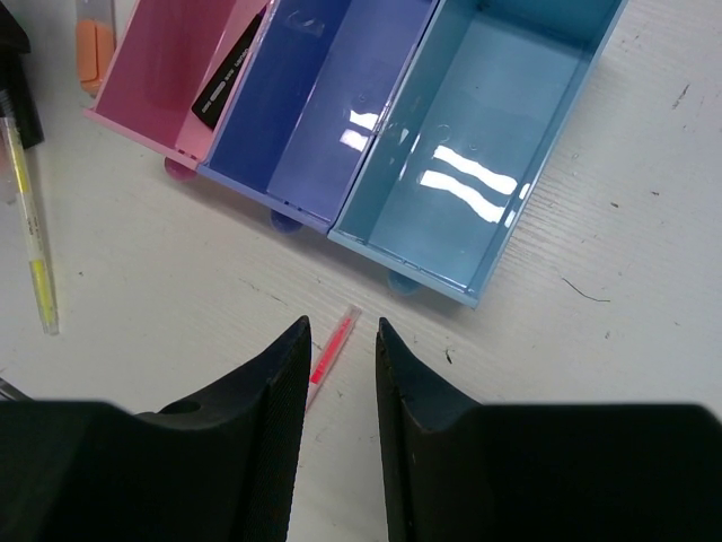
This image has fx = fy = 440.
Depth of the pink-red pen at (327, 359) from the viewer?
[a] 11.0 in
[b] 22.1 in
[a]
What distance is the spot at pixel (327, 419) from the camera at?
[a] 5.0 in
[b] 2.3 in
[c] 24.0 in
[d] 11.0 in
[d]
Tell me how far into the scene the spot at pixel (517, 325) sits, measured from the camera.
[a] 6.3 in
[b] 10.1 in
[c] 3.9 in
[b]
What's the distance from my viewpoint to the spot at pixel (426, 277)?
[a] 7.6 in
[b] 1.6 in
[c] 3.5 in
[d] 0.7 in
[a]
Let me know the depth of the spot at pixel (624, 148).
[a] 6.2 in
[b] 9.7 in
[b]
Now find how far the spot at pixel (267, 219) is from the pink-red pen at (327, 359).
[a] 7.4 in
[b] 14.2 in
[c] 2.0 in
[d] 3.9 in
[d]
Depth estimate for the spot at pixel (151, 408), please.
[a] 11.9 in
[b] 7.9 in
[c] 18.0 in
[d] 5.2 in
[a]
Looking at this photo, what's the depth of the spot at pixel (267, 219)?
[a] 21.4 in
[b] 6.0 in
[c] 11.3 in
[c]
